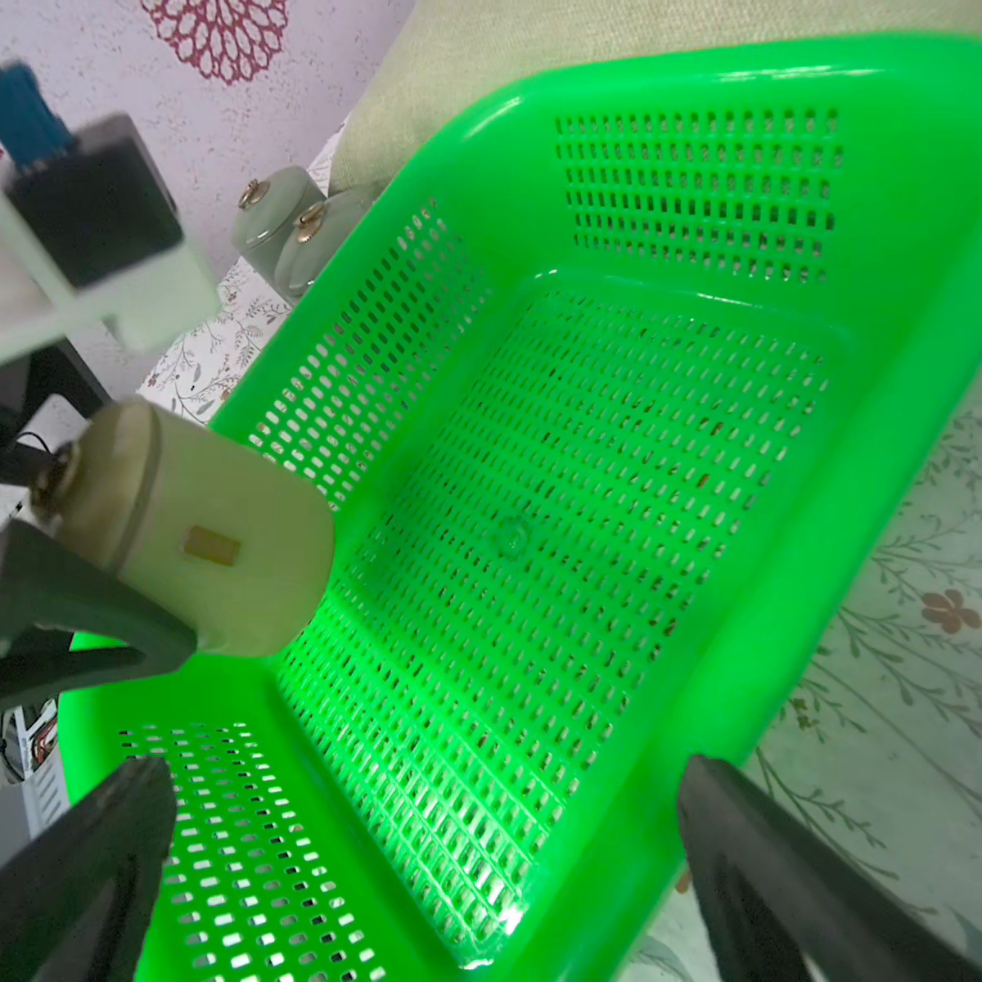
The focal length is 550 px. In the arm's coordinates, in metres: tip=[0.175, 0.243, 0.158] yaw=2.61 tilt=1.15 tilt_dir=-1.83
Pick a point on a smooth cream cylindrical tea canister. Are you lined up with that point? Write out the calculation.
Smooth cream cylindrical tea canister: at (197, 538)
Where the gripper would land, going straight down: (643, 848)
Error right in the image ≈ -0.091 m
Error up in the image ≈ 0.075 m
Image right, in the arm's axes = (cos(yaw), sin(yaw)) = (cos(2.61), sin(2.61)) = (-0.862, 0.507)
Image up, in the arm's axes = (-sin(yaw), cos(yaw)) = (-0.507, -0.862)
Move = error right × image right + error up × image up = -0.091 × (-0.862, 0.507) + 0.075 × (-0.507, -0.862) = (0.040, -0.111) m
Target = tip + move = (0.175, 0.243) + (0.040, -0.111) = (0.215, 0.132) m
Distance to move = √(0.040² + (-0.111)²) = 0.118 m
Lined up (within 0.02 m)? 0.118 ≥ 0.02, so no
